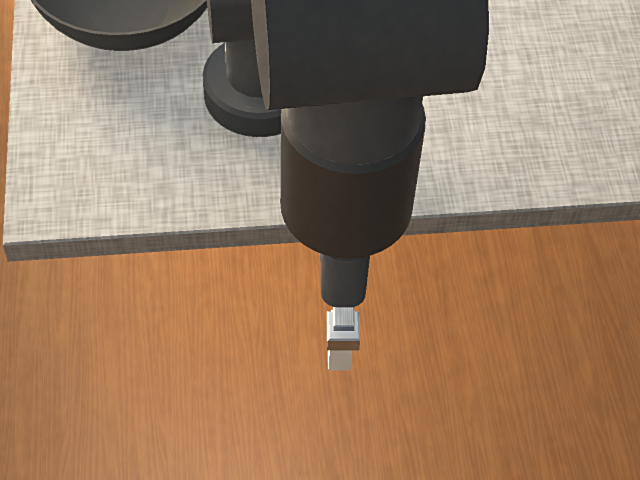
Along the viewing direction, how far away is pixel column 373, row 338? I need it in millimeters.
1922
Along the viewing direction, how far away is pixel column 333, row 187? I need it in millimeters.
594
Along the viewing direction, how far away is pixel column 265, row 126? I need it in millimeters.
1192
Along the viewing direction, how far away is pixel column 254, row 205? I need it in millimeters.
1164
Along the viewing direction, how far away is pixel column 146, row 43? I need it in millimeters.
1211
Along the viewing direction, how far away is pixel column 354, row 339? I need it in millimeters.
679
